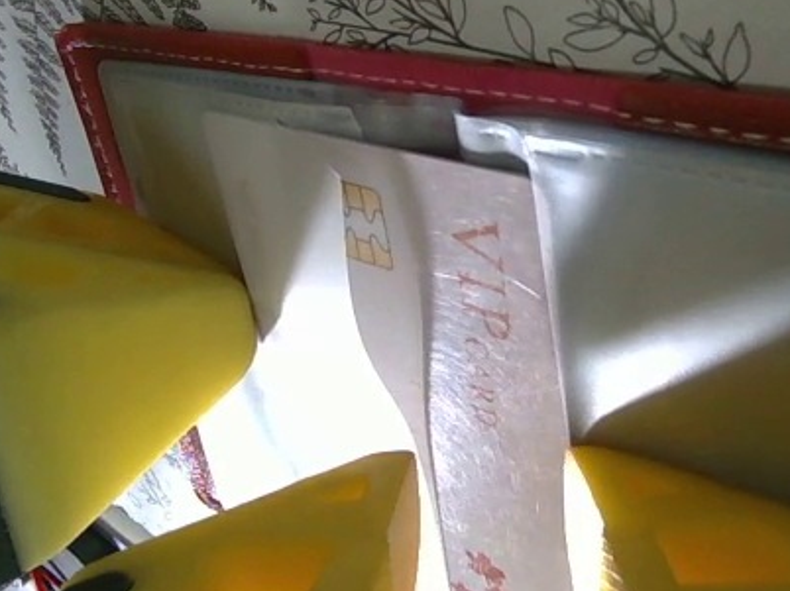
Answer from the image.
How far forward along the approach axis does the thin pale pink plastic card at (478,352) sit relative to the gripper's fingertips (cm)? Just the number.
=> 1.2
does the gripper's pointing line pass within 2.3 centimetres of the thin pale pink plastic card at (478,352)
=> Yes
